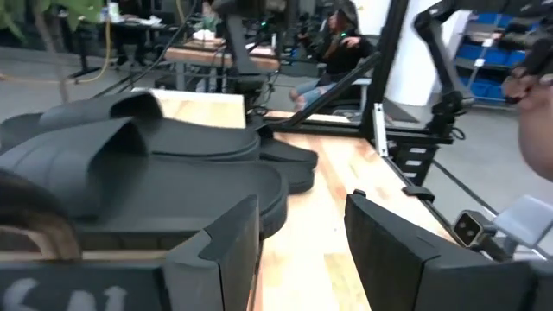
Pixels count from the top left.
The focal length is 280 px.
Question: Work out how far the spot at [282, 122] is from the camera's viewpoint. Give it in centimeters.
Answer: About 79.5 cm.

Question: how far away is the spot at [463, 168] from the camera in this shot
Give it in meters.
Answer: I'd say 2.929 m.

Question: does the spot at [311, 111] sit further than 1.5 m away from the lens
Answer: no

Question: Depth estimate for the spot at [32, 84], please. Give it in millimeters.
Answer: Approximately 3401 mm.

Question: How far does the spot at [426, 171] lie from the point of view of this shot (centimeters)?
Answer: 89.6 cm or so.

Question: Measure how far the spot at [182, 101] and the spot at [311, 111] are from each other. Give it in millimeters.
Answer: Approximately 411 mm.

